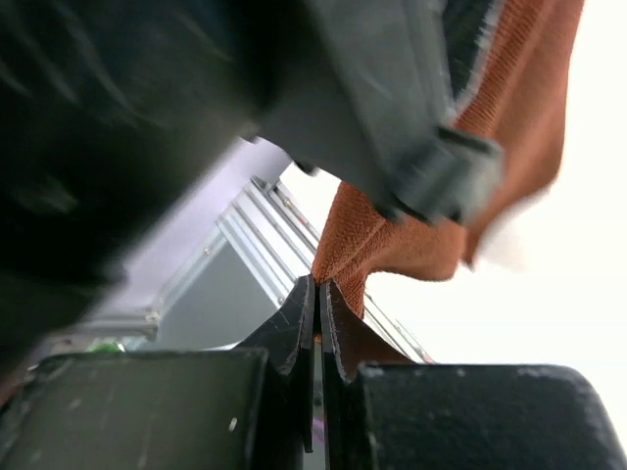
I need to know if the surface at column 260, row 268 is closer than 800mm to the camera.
Yep

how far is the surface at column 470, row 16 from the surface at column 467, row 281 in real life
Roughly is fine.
375mm

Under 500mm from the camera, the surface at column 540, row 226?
Yep

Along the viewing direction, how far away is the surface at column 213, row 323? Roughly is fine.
586mm

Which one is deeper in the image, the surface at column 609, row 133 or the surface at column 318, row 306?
The surface at column 609, row 133

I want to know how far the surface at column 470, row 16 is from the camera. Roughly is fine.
84mm

